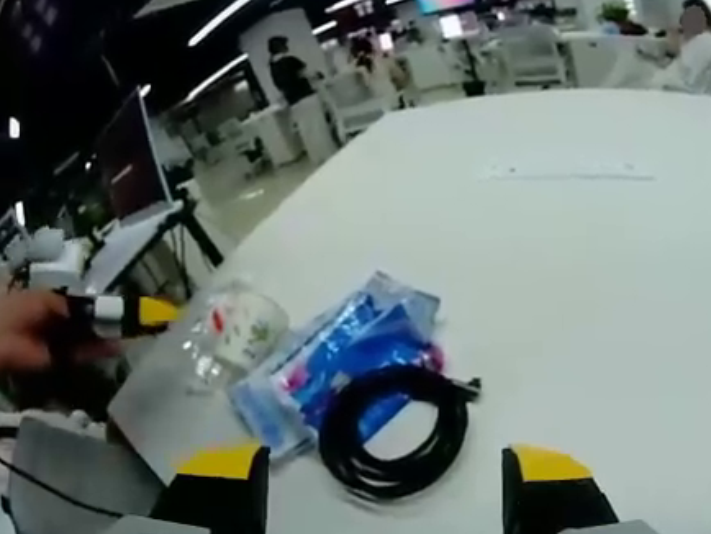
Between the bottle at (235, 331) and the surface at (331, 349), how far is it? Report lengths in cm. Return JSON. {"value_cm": 11.6}
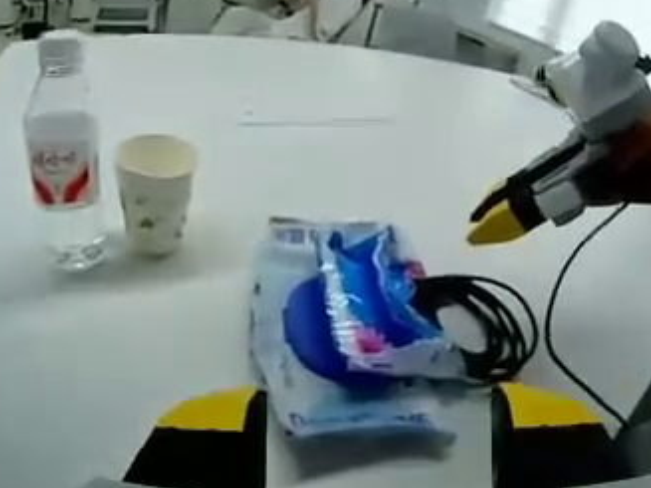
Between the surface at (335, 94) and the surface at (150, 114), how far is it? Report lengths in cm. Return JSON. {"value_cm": 36.5}
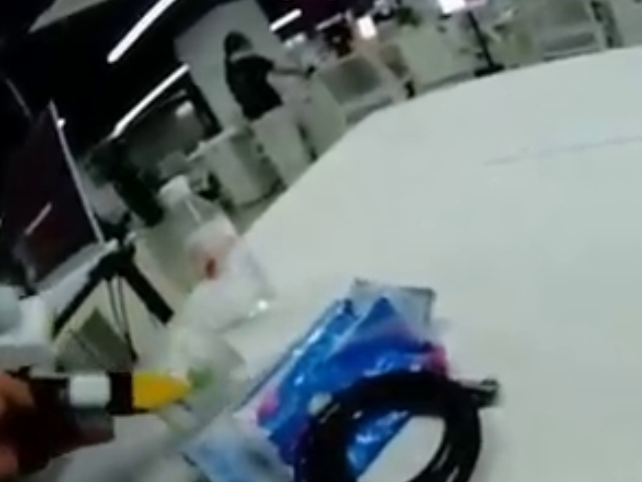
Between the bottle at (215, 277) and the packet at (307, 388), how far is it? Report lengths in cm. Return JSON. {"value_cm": 23.8}
